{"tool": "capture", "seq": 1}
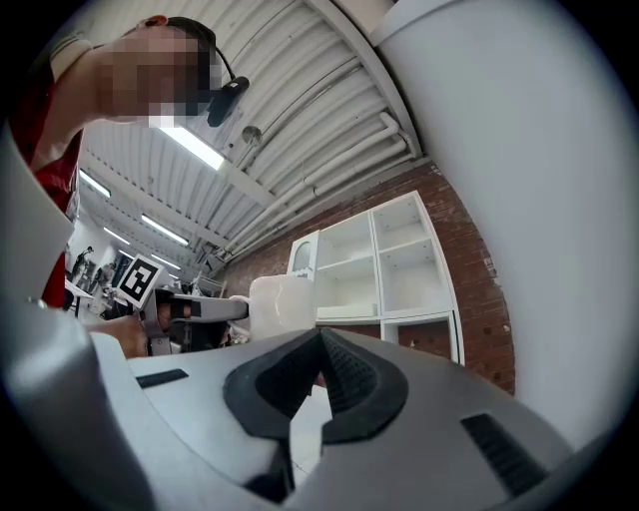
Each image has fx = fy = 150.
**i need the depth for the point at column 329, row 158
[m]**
1.51 metres.

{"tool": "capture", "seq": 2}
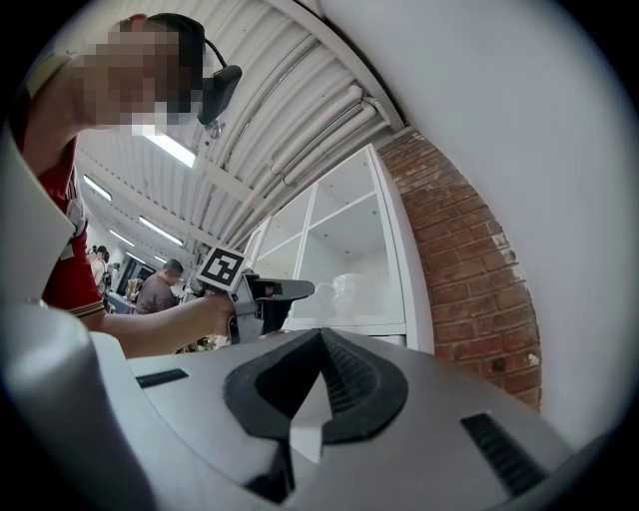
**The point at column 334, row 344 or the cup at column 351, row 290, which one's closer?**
The point at column 334, row 344.

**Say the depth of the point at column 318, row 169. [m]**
1.26 metres.

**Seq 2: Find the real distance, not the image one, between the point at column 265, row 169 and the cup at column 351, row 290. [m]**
1.93 metres.

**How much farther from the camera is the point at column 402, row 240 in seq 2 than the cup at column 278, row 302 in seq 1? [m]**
0.08 metres.

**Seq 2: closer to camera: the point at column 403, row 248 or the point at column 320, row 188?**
The point at column 403, row 248.

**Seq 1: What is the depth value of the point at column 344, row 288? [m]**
1.07 metres.

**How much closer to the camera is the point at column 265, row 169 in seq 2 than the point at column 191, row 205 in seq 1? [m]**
0.66 metres.

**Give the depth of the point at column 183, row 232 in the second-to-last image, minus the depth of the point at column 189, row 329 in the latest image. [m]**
2.71 metres.

